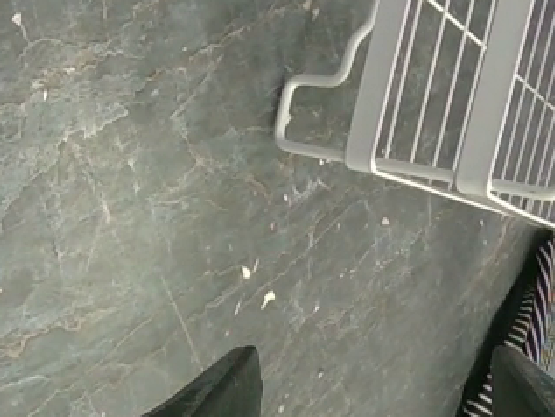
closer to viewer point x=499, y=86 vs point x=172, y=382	point x=499, y=86
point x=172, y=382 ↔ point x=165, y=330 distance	2.8 cm
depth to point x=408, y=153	43.3 cm
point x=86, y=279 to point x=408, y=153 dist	23.6 cm
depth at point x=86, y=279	26.5 cm
